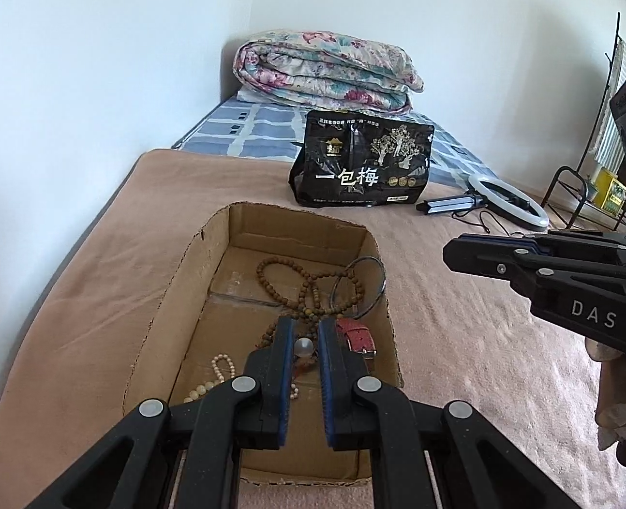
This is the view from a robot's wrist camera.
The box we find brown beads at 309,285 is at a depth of 31.8 cm.
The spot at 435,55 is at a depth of 127.1 cm.
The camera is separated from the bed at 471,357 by 28.1 cm.
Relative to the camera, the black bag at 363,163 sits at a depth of 44.9 cm.
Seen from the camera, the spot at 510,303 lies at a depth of 36.0 cm.
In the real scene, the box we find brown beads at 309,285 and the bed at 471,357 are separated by 19.9 cm, point to point.
